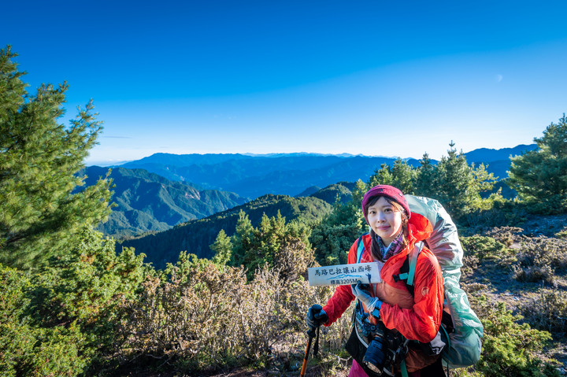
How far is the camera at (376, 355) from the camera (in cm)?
169.3
